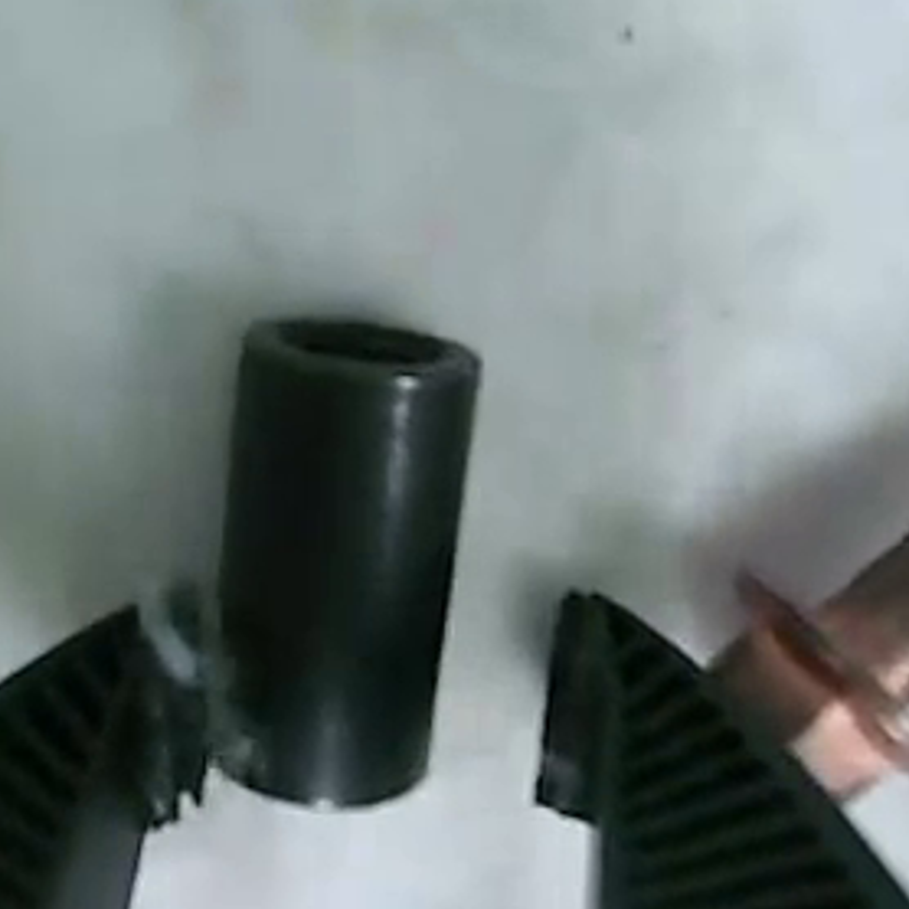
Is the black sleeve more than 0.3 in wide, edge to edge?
Yes.
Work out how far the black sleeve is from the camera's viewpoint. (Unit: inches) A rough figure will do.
4 in.
